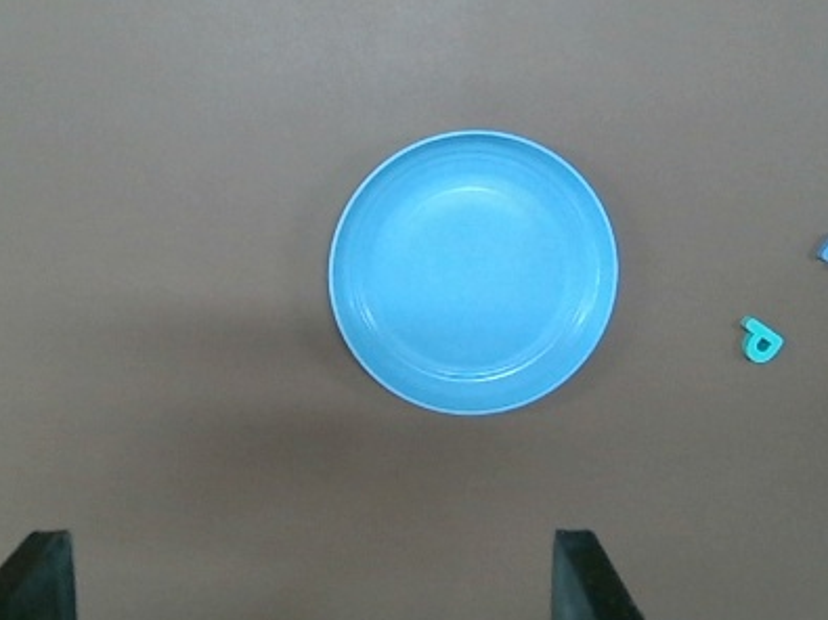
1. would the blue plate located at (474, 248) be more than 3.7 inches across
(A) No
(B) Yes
(B)
